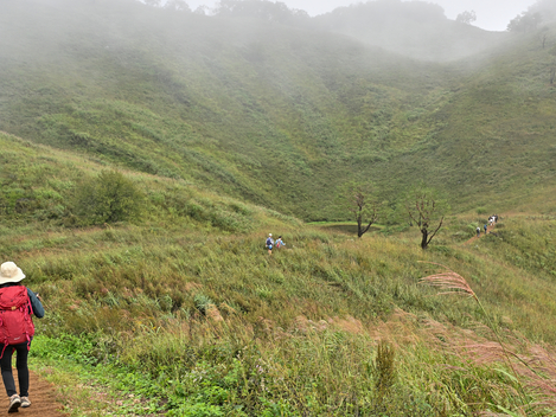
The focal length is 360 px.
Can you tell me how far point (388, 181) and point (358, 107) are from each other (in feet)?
74.5

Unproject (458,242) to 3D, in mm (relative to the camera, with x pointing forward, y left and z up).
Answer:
(23950, -12520, -2314)

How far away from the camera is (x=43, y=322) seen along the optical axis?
8461 mm

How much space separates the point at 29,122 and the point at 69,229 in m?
27.4

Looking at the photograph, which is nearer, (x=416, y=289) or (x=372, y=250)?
(x=416, y=289)

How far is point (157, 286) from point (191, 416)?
6.02 m

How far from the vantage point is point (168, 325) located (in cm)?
686

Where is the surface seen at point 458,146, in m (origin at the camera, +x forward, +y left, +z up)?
(49.09, -25.91, 8.96)

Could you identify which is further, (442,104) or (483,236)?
(442,104)

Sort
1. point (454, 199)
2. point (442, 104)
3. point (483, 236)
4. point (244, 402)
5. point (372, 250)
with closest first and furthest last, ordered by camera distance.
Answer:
point (244, 402) → point (372, 250) → point (483, 236) → point (454, 199) → point (442, 104)

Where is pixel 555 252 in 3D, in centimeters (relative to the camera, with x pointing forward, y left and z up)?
(2088, -1712, -272)

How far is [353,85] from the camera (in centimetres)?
7247

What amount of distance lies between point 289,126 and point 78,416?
59.3m

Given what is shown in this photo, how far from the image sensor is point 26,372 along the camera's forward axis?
4987mm

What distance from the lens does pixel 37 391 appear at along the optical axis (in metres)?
5.22

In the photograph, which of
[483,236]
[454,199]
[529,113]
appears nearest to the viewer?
[483,236]

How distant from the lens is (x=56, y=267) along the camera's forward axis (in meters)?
12.6

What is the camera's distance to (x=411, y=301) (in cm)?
1001

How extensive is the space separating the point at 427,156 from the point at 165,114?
38043 millimetres

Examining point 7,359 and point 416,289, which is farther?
point 416,289

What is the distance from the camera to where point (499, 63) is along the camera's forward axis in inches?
2694

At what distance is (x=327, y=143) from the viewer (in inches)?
2283

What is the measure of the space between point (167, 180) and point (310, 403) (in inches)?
1165
